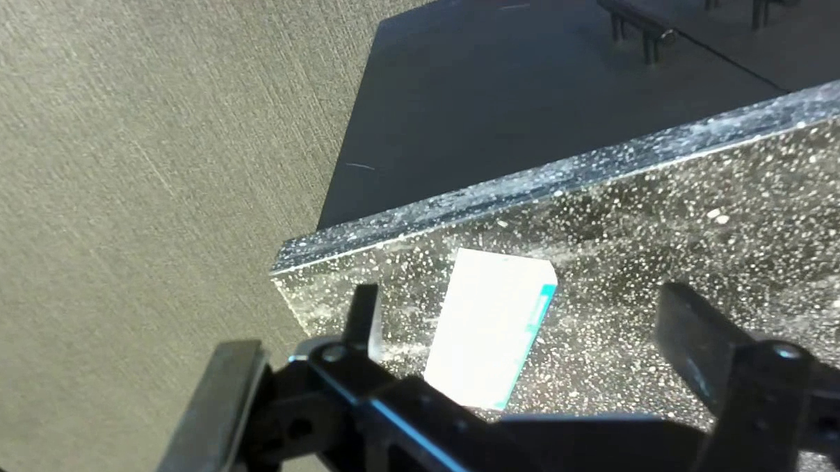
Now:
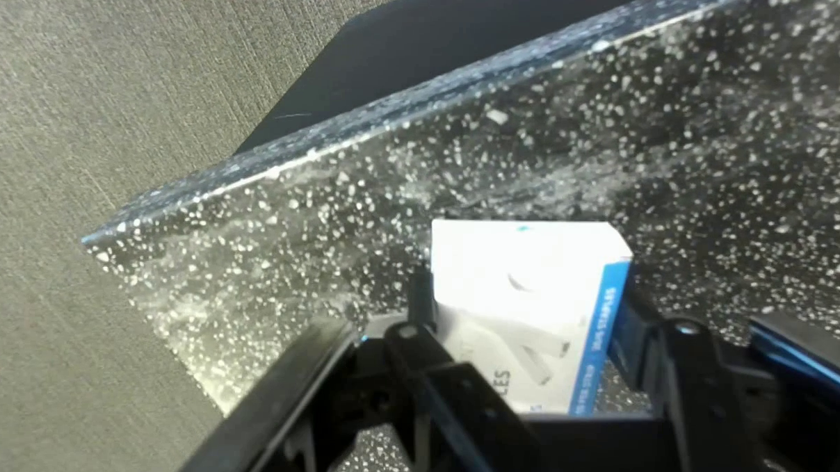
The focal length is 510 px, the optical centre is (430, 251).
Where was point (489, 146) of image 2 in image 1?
[497, 237]
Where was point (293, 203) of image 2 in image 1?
[388, 260]
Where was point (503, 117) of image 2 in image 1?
[506, 224]
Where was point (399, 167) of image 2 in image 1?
[448, 245]
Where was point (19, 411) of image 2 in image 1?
[69, 349]
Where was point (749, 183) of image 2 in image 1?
[640, 259]
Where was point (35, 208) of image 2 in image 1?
[88, 173]
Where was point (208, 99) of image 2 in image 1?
[247, 83]
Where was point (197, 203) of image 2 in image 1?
[336, 258]
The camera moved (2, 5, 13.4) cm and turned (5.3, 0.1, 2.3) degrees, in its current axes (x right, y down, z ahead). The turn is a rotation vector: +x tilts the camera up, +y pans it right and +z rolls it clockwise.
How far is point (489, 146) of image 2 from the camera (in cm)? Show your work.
In image 1: (497, 237)
Lens distortion: small
Without the rotation = (497, 237) rotated by (-5.3, -0.1, -2.3) degrees = (497, 282)
Parallax in y = 282 - 146 = 136 px
Pixels from centre = 282 - 251 = 31 px
Depth = (focal length * move down - pixels from centre * move ahead) / parallax = (510 * 5 - 31 * 13.4) / 136 = (2550 - 415.4) / 136 = 2134.6 / 136 = 15.7 cm
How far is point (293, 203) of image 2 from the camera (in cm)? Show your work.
In image 1: (388, 260)
Lens distortion: small
Without the rotation = (388, 260) rotated by (-5.3, -0.1, -2.3) degrees = (388, 309)
Parallax in y = 309 - 203 = 106 px
Pixels from centre = 309 - 251 = 58 px
Depth = (focal length * move down - pixels from centre * move ahead) / parallax = (510 * 5 - 58 * 13.4) / 106 = (2550 - 777.2) / 106 = 1772.8 / 106 = 16.7 cm
